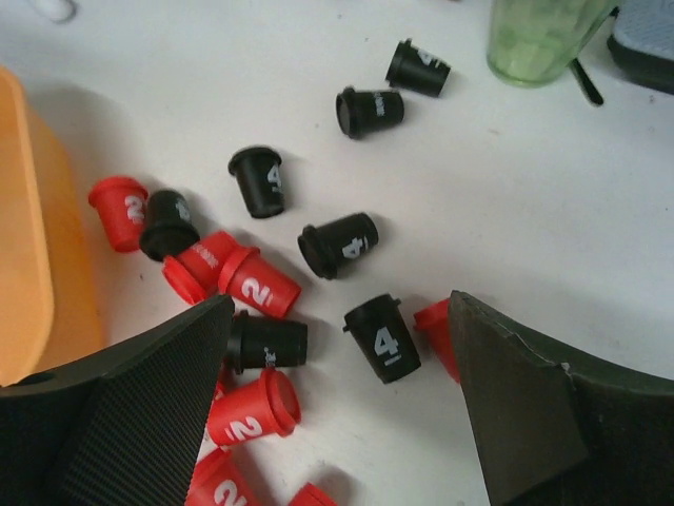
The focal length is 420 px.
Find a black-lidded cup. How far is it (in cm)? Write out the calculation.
Pixel: (375, 324)
Opposite edges: (365, 302), (402, 377)
Size in pixels = √((402 - 365)² + (377 - 302)²) = 84 px
Physical size ≈ 4.3 cm
Depth = focal length × physical size / size in pixels = 420 × 4.3 / 84 = 21.5 cm
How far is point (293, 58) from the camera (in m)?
0.345
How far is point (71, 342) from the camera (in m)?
0.212
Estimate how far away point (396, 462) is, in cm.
22.0
